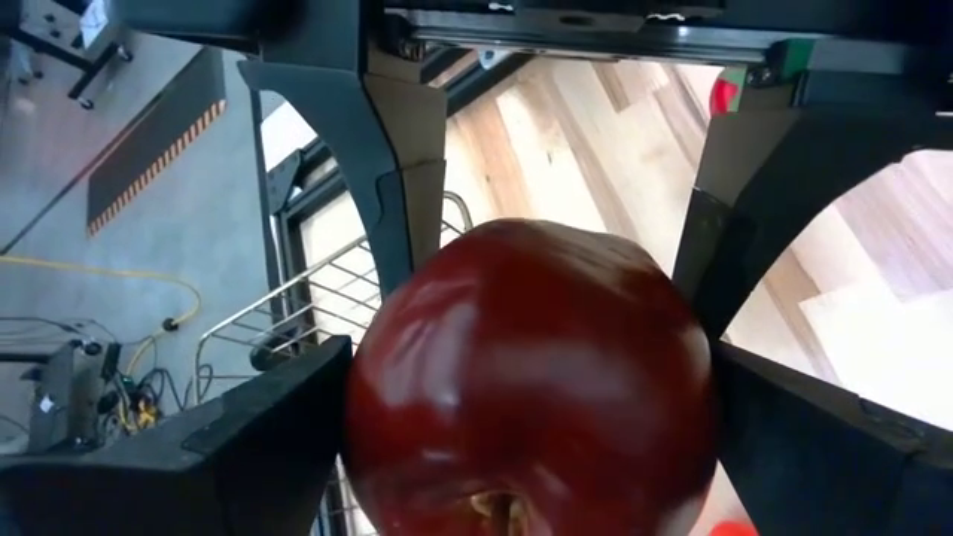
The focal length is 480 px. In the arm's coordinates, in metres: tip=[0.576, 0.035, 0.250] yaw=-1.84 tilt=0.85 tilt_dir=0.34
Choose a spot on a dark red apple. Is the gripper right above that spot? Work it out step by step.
Dark red apple: at (530, 371)
Where the gripper would land: (525, 356)
Offset right in the image: about 0.019 m
Offset up in the image: about -0.007 m
Image right, in the arm's axes = (cos(yaw), sin(yaw)) = (cos(-1.84), sin(-1.84)) = (-0.266, -0.964)
Image up, in the arm's axes = (-sin(yaw), cos(yaw)) = (0.964, -0.266)
Move = offset right * image right + offset up * image up = 0.019 * (-0.266, -0.964) + (-0.007) * (0.964, -0.266) = (-0.012, -0.016) m
Goal = tip + move = (0.576, 0.035) + (-0.012, -0.016) = (0.564, 0.019) m
Length of the move = sqrt((-0.012)^2 + (-0.016)^2) = 0.02000 m
Lined up (within 0.02 m)? 0.02000 >= 0.02, so no
